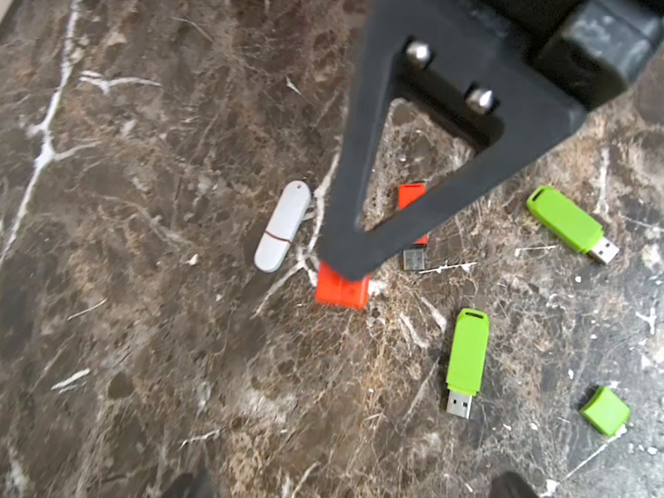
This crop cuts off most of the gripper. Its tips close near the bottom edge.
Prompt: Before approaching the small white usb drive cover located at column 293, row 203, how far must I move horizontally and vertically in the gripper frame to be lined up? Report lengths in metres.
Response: left: 0.035 meters, down: 0.021 meters

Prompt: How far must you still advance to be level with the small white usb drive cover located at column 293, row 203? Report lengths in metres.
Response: around 0.209 meters

